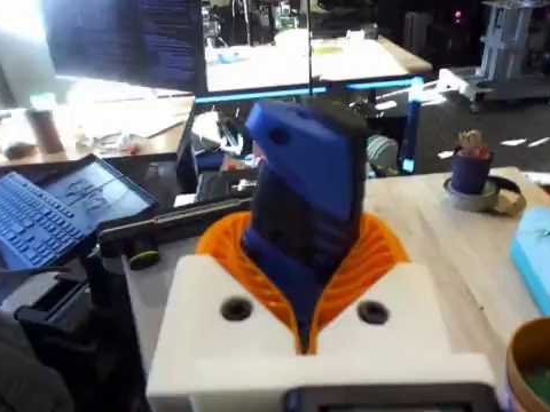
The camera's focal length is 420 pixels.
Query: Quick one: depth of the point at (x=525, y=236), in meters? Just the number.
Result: 0.661
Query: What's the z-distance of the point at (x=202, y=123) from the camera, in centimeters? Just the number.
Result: 286.7
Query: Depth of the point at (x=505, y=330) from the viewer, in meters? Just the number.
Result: 0.583
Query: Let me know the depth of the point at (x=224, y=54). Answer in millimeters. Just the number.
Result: 2874
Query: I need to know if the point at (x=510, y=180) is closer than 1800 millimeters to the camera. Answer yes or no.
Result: Yes
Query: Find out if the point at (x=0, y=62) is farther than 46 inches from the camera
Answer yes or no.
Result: Yes
